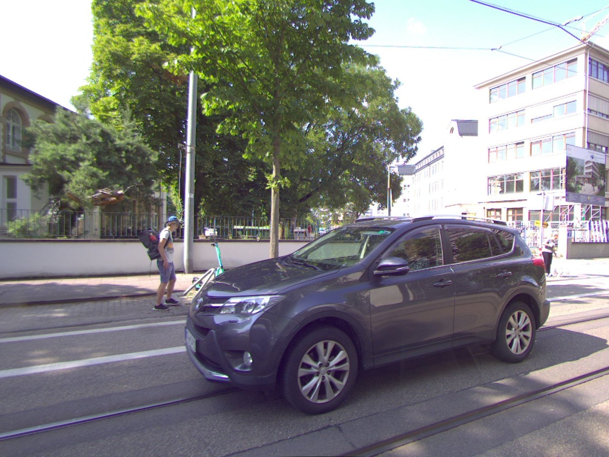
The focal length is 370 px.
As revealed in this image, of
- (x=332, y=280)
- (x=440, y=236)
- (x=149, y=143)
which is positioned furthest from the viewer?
(x=149, y=143)

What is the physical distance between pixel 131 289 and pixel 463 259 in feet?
24.2

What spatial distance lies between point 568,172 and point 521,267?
23746 millimetres

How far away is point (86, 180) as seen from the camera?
43.5 feet

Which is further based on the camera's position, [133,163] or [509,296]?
[133,163]

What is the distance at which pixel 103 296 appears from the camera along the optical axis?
833cm

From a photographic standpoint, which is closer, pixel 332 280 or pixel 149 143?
pixel 332 280

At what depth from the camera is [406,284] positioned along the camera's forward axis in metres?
3.55

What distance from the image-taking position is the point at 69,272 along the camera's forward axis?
10.6m

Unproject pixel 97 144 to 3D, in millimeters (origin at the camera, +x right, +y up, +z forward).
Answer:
(-8272, 3253, 15536)

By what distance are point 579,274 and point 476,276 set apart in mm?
13139

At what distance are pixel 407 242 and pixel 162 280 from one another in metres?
5.39

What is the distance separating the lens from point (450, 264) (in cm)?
386

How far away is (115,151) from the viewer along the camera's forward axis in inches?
645

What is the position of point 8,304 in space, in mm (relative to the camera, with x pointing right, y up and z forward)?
(-5708, -1422, 7540)

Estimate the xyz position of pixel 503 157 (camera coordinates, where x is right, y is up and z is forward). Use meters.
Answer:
(25.64, 8.72, 46.87)

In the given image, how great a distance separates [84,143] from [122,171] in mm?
1983

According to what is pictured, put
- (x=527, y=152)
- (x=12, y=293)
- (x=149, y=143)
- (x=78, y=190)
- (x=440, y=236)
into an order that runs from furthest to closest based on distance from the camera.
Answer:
(x=527, y=152), (x=149, y=143), (x=78, y=190), (x=12, y=293), (x=440, y=236)

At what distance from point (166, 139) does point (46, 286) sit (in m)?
14.1

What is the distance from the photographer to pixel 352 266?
3458 millimetres

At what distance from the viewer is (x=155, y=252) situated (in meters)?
7.14

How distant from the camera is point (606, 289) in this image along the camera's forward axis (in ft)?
31.5

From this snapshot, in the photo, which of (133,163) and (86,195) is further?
(133,163)
